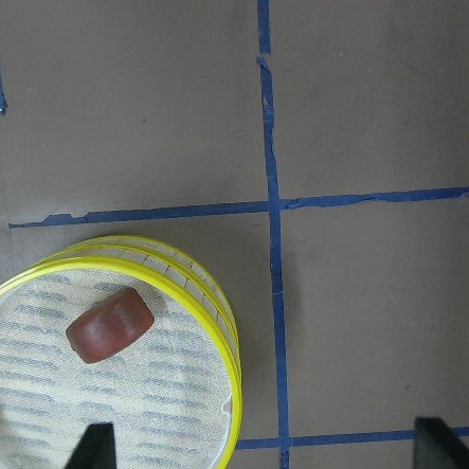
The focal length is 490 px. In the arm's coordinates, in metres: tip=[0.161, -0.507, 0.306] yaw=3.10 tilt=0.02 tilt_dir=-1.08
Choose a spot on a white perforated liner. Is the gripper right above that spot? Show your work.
White perforated liner: pixel (164, 394)
Going straight down, the gripper lands at: (240, 283)
Offset right in the picture ≈ -0.065 m
Offset up in the picture ≈ -0.078 m
Picture right, in the arm's axes = (cos(yaw), sin(yaw)) = (cos(3.10), sin(3.10)) = (-0.999, 0.042)
Picture up, in the arm's axes = (-sin(yaw), cos(yaw)) = (-0.042, -0.999)
Move = offset right * picture right + offset up * picture up = -0.065 * (-0.999, 0.042) + (-0.078) * (-0.042, -0.999) = (0.068, 0.075) m
Goal = tip + move = (0.161, -0.507) + (0.068, 0.075) = (0.229, -0.432) m
Distance to move = sqrt(0.068^2 + 0.075^2) = 0.101 m
Lined up (within 0.02 m)? 0.101 >= 0.02, so no
